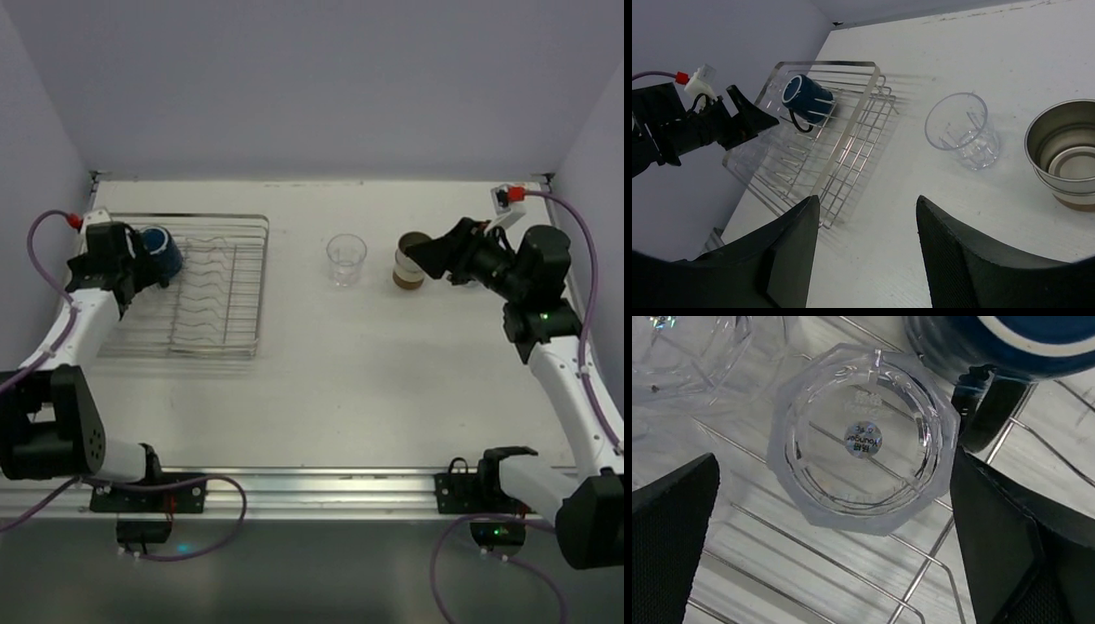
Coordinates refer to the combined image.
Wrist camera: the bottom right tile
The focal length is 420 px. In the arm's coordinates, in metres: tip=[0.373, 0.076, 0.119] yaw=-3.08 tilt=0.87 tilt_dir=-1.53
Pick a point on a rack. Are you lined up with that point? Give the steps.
Rack: pixel (794, 602)
Spot straight below the gripper: (832, 485)
Gap right in the image ≈ -0.023 m
Gap up in the image ≈ -0.087 m
Image right, in the arm's axes = (cos(yaw), sin(yaw)) = (cos(-3.08), sin(-3.08)) = (-0.998, -0.062)
Image up, in the arm's axes = (-sin(yaw), cos(yaw)) = (0.062, -0.998)
Move = gap right * image right + gap up * image up = -0.023 * (-0.998, -0.062) + (-0.087) * (0.062, -0.998) = (0.018, 0.088) m
New position = tip + move = (0.373, 0.076) + (0.018, 0.088) = (0.391, 0.164) m
Length of the move = sqrt(0.018^2 + 0.088^2) = 0.090 m
Lined up (within 0.02 m)? 0.090 >= 0.02, so no
